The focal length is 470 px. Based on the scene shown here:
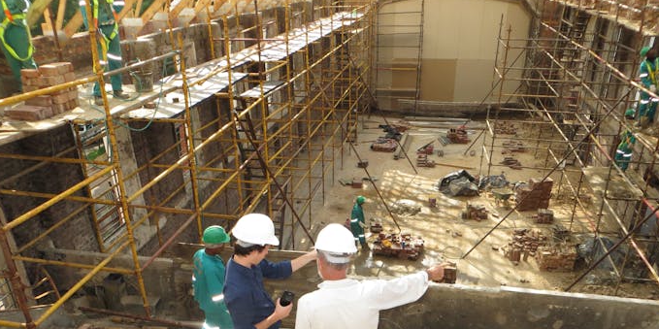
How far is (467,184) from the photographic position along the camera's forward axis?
12784 mm

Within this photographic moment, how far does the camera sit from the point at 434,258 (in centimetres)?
993

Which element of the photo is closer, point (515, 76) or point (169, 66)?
point (169, 66)

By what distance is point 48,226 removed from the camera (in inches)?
240

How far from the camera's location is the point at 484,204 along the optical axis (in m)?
12.3

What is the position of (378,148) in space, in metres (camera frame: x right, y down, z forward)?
(1.71, -0.57, 16.21)

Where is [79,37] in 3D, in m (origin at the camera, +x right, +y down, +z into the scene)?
(-3.57, -1.81, 6.68)

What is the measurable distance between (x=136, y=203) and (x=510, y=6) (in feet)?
53.0

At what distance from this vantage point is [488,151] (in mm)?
15935

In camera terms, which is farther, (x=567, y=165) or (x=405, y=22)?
(x=405, y=22)

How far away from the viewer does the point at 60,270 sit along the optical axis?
6232 millimetres

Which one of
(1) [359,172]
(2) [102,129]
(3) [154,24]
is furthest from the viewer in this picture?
(1) [359,172]

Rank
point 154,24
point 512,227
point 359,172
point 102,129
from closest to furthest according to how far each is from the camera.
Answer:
point 102,129 < point 154,24 < point 512,227 < point 359,172

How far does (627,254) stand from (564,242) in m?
2.75

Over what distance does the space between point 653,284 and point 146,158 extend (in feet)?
31.7

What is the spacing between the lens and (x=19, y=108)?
4.69 metres

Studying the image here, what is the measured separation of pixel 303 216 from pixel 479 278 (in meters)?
4.50

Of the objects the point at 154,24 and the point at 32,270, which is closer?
the point at 32,270

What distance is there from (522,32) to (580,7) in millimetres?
6019

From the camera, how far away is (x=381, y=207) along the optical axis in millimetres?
12255

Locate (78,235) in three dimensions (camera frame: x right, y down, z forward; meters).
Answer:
(-3.51, 0.99, 6.54)

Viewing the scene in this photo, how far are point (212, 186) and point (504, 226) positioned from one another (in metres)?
6.85

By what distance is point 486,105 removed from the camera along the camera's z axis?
19.6 m
